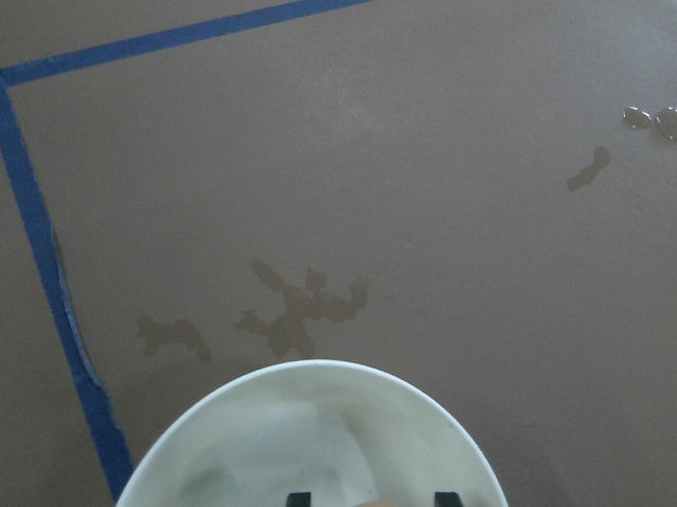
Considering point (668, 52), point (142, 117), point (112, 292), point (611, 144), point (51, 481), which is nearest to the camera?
point (51, 481)

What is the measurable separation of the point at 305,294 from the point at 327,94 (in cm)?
10.3

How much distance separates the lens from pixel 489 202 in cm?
24.3

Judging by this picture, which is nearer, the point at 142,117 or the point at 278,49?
the point at 142,117

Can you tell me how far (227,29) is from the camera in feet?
0.802

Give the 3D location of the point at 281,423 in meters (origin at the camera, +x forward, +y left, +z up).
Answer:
(0.184, 0.021, -0.062)

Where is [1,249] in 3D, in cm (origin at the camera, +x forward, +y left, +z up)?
(19.3, 13.3, 0.3)

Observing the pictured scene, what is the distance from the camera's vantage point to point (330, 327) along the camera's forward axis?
0.209 m

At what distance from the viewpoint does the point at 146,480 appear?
0.466ft

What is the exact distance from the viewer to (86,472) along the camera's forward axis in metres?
0.175

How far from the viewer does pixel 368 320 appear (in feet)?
0.698

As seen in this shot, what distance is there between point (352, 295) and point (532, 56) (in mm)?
178

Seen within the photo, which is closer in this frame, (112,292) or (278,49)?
(112,292)

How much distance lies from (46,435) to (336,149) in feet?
0.549

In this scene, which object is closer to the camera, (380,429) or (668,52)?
(380,429)

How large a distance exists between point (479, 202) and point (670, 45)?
182mm

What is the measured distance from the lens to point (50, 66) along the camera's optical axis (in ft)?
0.724

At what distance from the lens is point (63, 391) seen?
0.182m

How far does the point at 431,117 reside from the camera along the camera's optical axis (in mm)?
252

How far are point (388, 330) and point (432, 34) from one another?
166mm

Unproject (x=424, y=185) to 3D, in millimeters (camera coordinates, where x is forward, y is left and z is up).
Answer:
(239, -42, 35)

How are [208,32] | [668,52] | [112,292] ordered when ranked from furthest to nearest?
1. [668,52]
2. [208,32]
3. [112,292]

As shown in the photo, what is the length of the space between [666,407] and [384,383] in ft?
0.499
